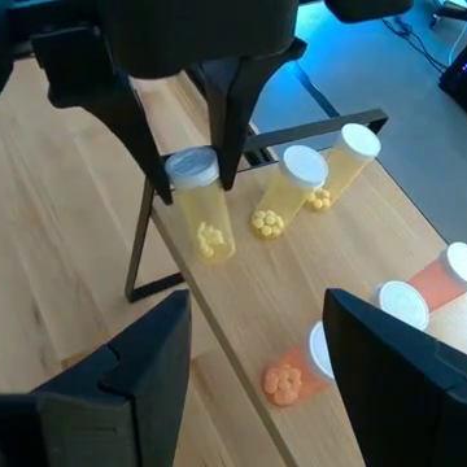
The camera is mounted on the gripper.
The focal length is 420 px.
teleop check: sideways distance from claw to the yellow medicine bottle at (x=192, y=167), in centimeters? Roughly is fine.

left: 3 centimeters

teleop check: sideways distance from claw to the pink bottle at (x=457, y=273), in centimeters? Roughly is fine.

right: 11 centimeters

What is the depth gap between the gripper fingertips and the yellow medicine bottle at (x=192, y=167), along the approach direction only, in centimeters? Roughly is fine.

10 centimeters

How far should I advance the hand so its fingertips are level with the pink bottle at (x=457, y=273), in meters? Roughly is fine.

0.10 meters

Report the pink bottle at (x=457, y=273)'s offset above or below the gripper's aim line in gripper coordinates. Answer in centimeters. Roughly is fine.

down: 4 centimeters

